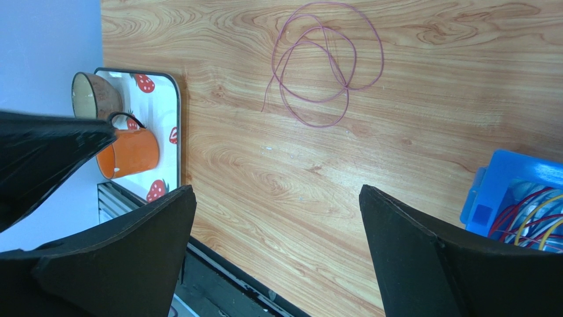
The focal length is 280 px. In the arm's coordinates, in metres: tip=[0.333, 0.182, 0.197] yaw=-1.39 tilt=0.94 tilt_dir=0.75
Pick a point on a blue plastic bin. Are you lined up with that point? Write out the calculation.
Blue plastic bin: at (511, 166)
Where the gripper would land if it went straight down: (384, 154)
Gap right in the image ≈ 0.099 m
Gap up in the image ≈ 0.012 m, ignoring height (the point only appears below the landing spot because of the viewpoint)
Image right, in the arm's axes = (cos(yaw), sin(yaw)) = (cos(-1.39), sin(-1.39)) = (0.180, -0.984)
Image up, in the arm's axes = (-sin(yaw), cos(yaw)) = (0.984, 0.180)
Move = gap right × image right + gap up × image up = 0.099 × (0.180, -0.984) + 0.012 × (0.984, 0.180) = (0.030, -0.095) m
Goal = tip + move = (0.333, 0.182) + (0.030, -0.095) = (0.363, 0.087) m
Distance to move = √(0.030² + (-0.095)²) = 0.100 m
Lined up (within 0.02 m)? 0.100 ≥ 0.02, so no
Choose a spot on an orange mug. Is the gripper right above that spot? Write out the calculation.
Orange mug: at (128, 157)
Where the gripper would land if it went straight down: (384, 154)
Gap right in the image ≈ -0.426 m
Gap up in the image ≈ -0.027 m
Image right, in the arm's axes = (cos(yaw), sin(yaw)) = (cos(-1.39), sin(-1.39)) = (0.180, -0.984)
Image up, in the arm's axes = (-sin(yaw), cos(yaw)) = (0.984, 0.180)
Move = gap right × image right + gap up × image up = -0.426 × (0.180, -0.984) + (-0.027) × (0.984, 0.180) = (-0.103, 0.414) m
Goal = tip + move = (0.333, 0.182) + (-0.103, 0.414) = (0.230, 0.596) m
Distance to move = √((-0.103)² + 0.414²) = 0.427 m
Lined up (within 0.02 m)? 0.427 ≥ 0.02, so no
